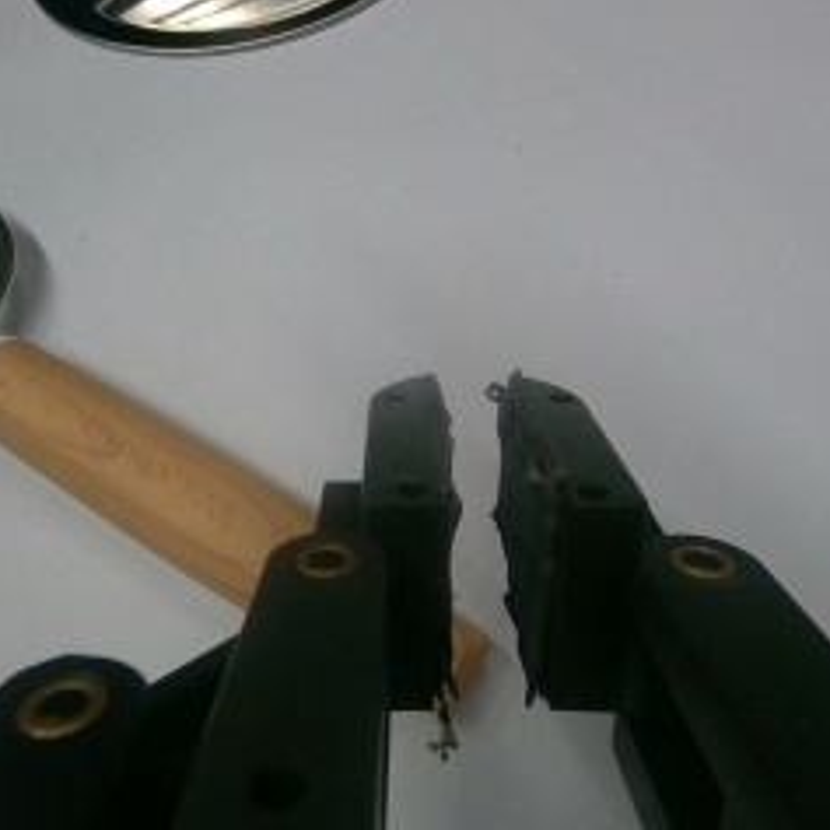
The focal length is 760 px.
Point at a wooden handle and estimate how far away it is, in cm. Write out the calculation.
Location: (180, 499)
Edge pixels: (96, 510), (152, 418)
Span in the image = sqrt((152 - 96)^2 + (510 - 418)^2) = 108 px
Actual span: about 2.1 cm
Depth = focal length * actual span / span in the image = 760 * 2.1 / 108 = 14.8 cm
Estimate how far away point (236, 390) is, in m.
0.177
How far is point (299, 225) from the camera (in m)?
0.201
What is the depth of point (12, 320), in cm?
19.2
